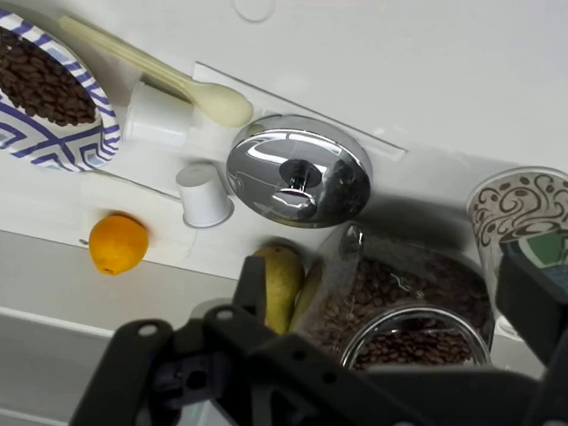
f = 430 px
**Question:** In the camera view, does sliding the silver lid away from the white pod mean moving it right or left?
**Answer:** right

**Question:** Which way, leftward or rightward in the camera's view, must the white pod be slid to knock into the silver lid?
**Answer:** rightward

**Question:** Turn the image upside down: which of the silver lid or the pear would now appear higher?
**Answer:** the pear

